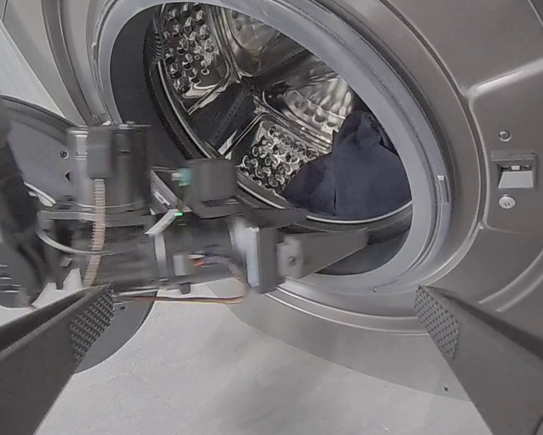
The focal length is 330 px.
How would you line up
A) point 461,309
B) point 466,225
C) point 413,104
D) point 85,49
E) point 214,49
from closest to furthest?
point 461,309 < point 413,104 < point 466,225 < point 85,49 < point 214,49

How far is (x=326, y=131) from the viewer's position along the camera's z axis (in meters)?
0.552

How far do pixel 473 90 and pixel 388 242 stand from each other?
0.666 feet

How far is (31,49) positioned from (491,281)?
0.517m

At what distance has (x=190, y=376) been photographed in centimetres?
69.7

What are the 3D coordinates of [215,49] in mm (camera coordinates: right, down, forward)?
(-101, -295, 521)

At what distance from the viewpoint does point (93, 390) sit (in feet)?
2.512

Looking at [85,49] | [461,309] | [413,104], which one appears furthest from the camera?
[85,49]

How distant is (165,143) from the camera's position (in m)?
0.368

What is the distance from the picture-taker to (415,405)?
1.569 ft

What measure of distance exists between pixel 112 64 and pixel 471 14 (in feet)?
0.871

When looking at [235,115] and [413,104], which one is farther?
[235,115]

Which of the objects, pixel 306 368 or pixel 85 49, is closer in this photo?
pixel 85 49

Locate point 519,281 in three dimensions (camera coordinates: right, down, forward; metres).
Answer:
(0.161, 0.051, 0.191)

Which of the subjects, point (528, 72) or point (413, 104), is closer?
point (528, 72)

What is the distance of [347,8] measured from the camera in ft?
0.384

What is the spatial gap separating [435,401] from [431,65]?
0.529 m

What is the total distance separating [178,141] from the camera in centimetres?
38.4

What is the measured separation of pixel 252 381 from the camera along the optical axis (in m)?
0.634

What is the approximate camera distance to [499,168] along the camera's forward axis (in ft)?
0.463

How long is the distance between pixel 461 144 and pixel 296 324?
41.3cm

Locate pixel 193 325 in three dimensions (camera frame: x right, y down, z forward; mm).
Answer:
(-186, 268, 796)

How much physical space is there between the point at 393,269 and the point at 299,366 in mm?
435
